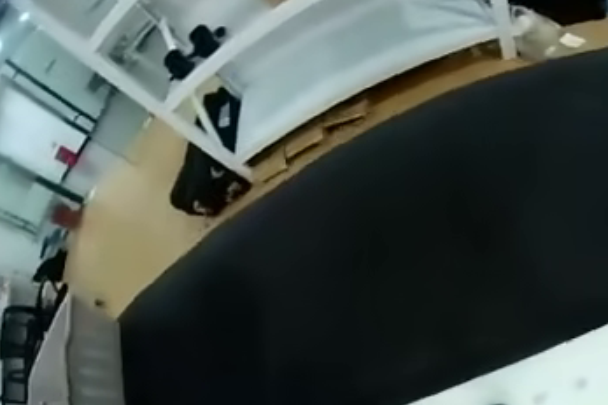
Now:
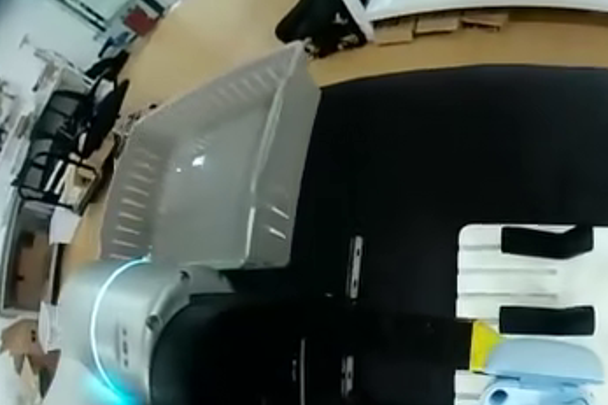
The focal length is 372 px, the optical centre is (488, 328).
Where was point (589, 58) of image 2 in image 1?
hidden
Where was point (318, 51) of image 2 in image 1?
[210, 211]
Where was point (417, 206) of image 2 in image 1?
out of view
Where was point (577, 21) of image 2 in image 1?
[435, 75]
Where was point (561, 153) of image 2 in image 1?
[279, 327]
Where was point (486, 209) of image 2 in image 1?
out of view
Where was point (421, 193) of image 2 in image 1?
out of view
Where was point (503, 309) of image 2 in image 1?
out of view
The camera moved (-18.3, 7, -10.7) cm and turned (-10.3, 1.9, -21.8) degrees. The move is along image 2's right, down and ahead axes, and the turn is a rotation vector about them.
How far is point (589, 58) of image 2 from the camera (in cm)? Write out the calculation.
Match in image 1: hidden, so can't triangulate
Depth ≈ 104.8 cm
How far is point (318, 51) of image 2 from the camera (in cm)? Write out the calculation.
Match in image 1: (210, 211)
Lens distortion: too large to triangulate
Depth ≈ 110.9 cm
